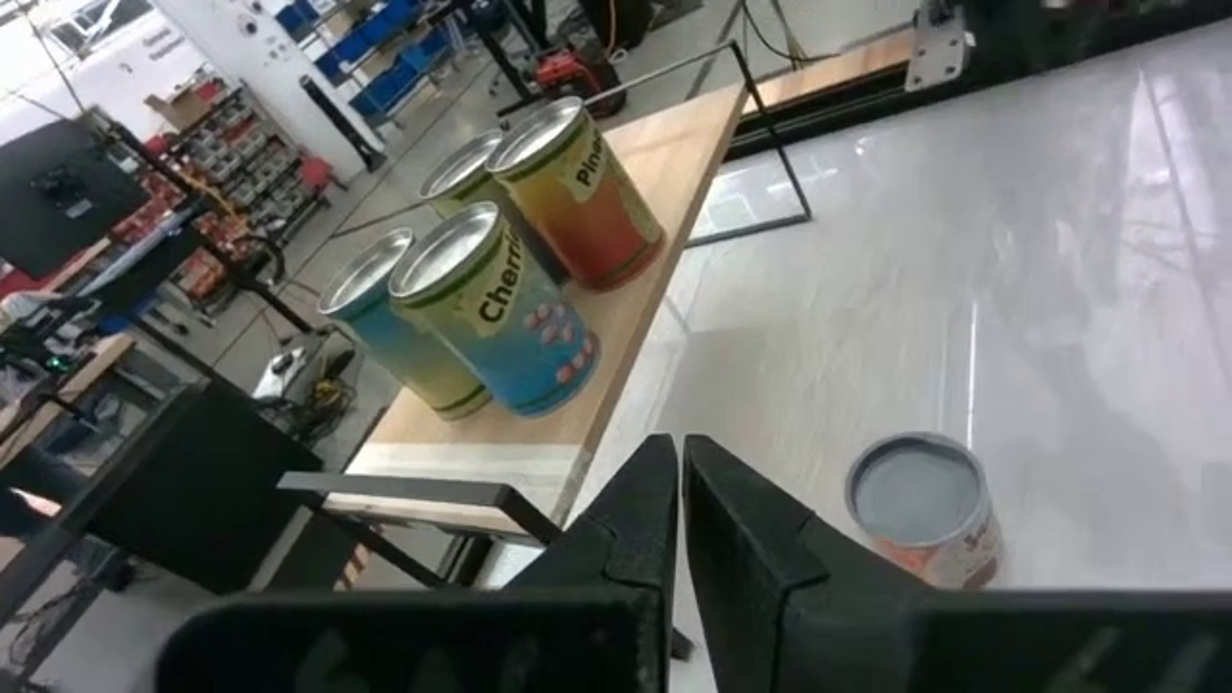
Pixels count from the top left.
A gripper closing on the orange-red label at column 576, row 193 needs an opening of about 5.9 centimetres.
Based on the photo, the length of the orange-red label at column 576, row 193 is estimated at 8.4 centimetres.
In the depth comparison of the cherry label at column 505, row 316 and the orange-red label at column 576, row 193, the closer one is the cherry label.
